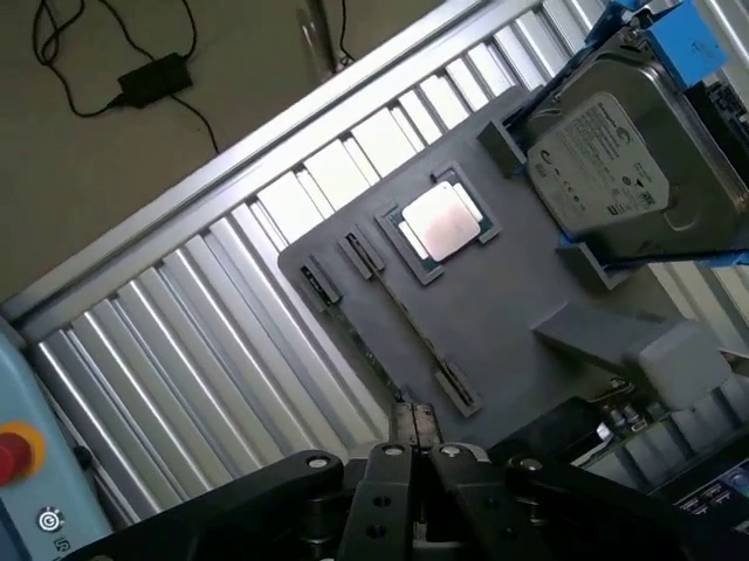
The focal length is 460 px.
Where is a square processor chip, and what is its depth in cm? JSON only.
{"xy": [441, 222], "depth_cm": 30.0}
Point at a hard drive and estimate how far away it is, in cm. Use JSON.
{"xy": [609, 165], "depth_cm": 22.1}
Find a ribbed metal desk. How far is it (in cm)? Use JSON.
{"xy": [234, 340], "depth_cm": 32.5}
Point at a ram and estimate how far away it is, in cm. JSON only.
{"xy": [407, 319], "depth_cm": 31.7}
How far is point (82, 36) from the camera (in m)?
1.142
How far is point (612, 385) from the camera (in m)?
0.289
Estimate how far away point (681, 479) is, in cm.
30.5
